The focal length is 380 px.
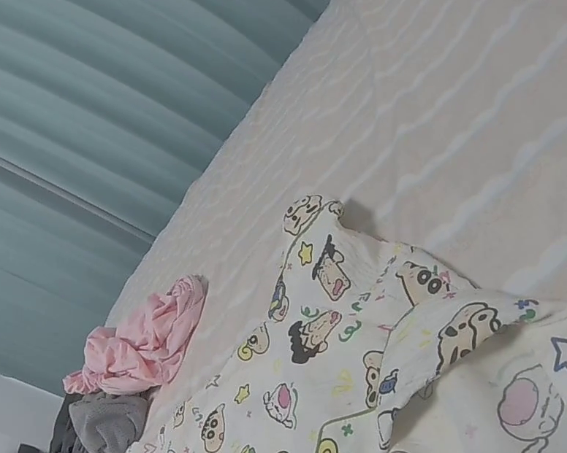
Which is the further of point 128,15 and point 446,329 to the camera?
point 128,15

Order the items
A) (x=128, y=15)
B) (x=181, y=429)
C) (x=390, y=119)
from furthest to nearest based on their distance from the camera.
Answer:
(x=128, y=15) > (x=390, y=119) > (x=181, y=429)

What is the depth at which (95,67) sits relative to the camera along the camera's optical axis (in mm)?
1401

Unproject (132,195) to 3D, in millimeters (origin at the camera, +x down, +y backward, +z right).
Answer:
(-163, -1678, -677)

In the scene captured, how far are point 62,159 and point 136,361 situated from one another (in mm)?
1327

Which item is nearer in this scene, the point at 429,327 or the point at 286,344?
the point at 429,327

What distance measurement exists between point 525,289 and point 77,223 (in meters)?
1.843

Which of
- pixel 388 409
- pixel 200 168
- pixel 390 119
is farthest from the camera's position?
pixel 200 168

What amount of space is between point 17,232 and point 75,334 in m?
0.738

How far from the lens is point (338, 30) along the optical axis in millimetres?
846

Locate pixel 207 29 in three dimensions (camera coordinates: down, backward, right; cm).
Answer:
(-75.7, -140.8, -25.8)

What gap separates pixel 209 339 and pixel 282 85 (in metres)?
0.756

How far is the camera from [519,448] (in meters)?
0.143

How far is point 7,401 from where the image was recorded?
6.537ft

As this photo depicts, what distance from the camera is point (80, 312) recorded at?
75.71 inches

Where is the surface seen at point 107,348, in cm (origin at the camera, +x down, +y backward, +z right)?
(20.9, -60.9, -31.7)

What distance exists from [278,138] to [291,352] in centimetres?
53.3

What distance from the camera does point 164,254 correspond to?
3.824 feet

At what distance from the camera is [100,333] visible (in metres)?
0.656

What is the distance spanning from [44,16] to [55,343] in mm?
1803

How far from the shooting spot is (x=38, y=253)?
1.707 metres

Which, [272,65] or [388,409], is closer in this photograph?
[388,409]

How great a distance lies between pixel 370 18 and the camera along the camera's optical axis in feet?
2.272
